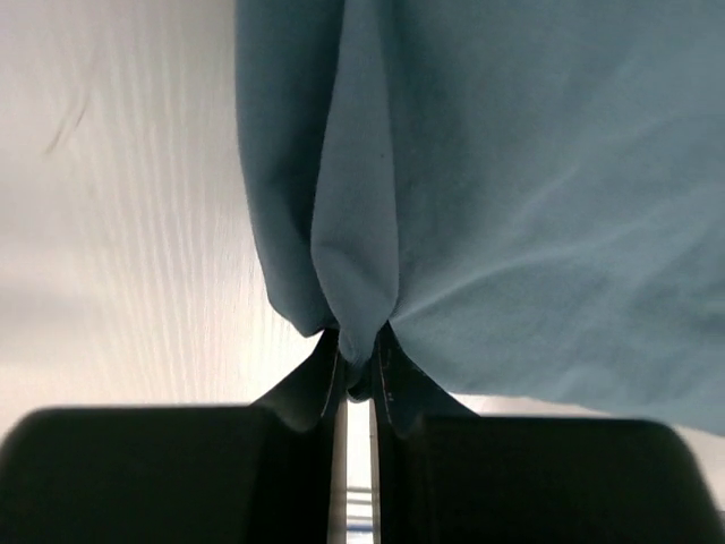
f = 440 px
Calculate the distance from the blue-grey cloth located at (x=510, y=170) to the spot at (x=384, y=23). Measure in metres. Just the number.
0.058
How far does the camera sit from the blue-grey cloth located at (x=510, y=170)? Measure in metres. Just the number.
0.137
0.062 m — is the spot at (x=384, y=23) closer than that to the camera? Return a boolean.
False
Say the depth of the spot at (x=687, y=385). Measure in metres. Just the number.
0.212
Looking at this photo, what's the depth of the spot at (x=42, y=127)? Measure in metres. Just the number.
0.126
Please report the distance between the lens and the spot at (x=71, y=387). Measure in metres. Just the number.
0.210
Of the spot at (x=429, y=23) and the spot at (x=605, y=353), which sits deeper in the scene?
spot at (x=605, y=353)
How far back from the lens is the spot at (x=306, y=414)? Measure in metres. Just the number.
0.073
